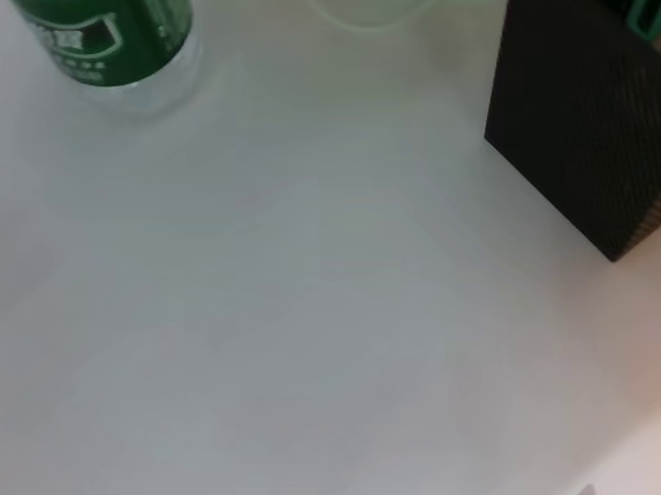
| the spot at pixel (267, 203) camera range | 0.306 metres |
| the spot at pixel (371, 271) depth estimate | 0.291 metres |
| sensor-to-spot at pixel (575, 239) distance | 0.289 metres |
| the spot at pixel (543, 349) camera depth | 0.274 metres |
